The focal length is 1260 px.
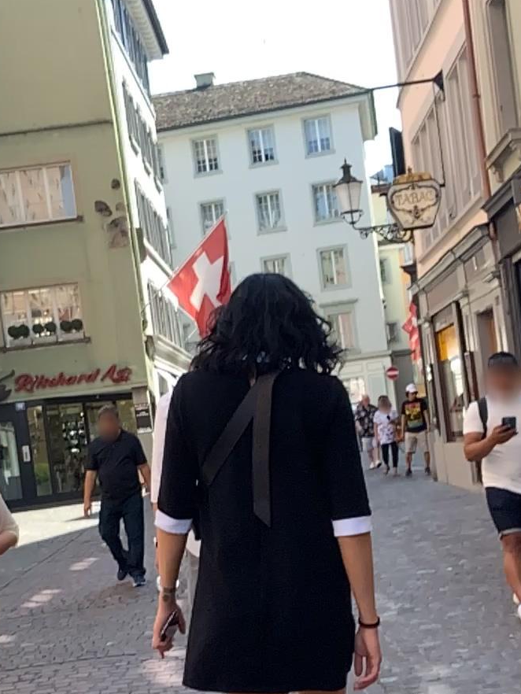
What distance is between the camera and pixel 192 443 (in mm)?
3006

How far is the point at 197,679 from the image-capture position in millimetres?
2833

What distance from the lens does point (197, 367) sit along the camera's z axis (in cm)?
300

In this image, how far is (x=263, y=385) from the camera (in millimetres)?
2871

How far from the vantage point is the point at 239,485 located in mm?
2861

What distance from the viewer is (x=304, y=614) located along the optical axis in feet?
9.28
